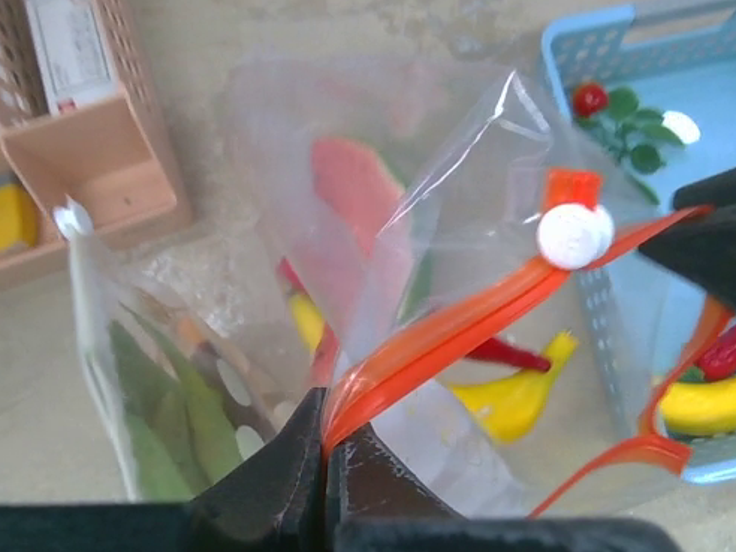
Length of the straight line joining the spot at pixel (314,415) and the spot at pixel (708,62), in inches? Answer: Estimated: 18.7 inches.
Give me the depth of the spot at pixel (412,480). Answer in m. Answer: Depth: 0.085 metres.
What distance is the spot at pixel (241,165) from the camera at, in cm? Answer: Around 44.8 centimetres.
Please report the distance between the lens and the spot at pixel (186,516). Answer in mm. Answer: It's roughly 34 millimetres from the lens.
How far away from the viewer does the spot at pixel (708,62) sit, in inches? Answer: The camera is 17.9 inches from the spot at pixel (708,62).
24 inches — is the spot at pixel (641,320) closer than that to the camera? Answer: yes
